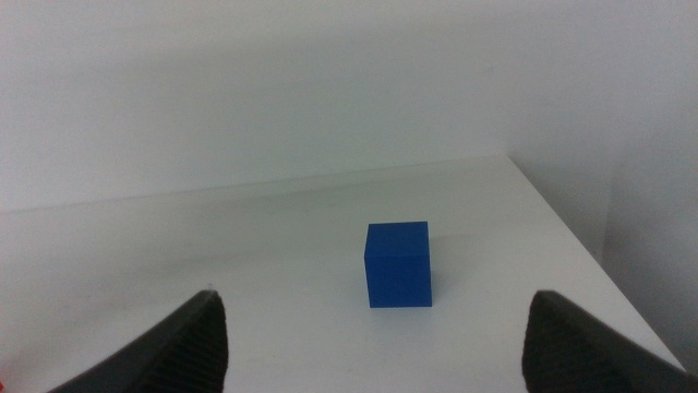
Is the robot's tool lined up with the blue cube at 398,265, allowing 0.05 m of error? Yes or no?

No

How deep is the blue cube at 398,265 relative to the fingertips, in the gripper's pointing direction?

The blue cube at 398,265: 0.23 m.

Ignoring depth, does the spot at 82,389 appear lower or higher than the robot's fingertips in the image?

In the image, the spot at 82,389 appears lower than the robot's fingertips.

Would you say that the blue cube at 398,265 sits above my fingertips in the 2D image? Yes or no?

Yes.

